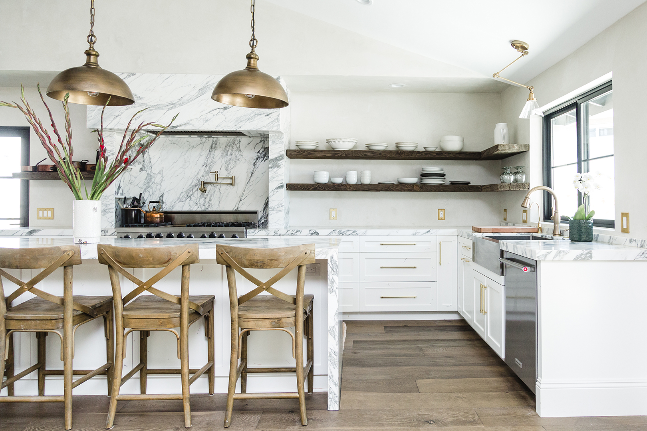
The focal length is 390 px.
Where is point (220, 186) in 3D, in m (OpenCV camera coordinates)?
(-1.11, -0.31, 4.21)

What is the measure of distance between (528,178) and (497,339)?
1.68 m

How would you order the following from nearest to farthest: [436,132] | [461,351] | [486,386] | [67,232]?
1. [486,386]
2. [461,351]
3. [67,232]
4. [436,132]

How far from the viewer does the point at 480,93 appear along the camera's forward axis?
13.8 feet

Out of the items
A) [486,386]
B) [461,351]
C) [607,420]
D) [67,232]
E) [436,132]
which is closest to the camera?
[607,420]

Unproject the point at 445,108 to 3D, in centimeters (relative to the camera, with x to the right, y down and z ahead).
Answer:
(131, -115, 424)

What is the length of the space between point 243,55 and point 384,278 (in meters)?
2.44

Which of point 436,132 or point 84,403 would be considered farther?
point 436,132

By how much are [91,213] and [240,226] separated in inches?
61.4

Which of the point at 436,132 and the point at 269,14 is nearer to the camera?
the point at 269,14

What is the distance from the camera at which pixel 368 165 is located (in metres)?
4.25

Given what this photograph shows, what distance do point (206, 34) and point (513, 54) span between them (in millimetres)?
2654

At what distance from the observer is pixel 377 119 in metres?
4.24

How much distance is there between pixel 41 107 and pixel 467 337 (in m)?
4.64

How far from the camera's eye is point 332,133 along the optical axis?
4.24 meters

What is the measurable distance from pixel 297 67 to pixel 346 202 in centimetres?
148

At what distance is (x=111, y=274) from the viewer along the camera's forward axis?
6.00 ft

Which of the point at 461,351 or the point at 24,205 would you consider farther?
the point at 24,205

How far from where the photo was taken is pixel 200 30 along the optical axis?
11.8 feet

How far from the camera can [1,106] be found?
3.93 metres

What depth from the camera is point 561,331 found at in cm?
202

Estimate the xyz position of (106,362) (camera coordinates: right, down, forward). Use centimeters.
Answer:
(-123, 83, 222)

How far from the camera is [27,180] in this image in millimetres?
4094
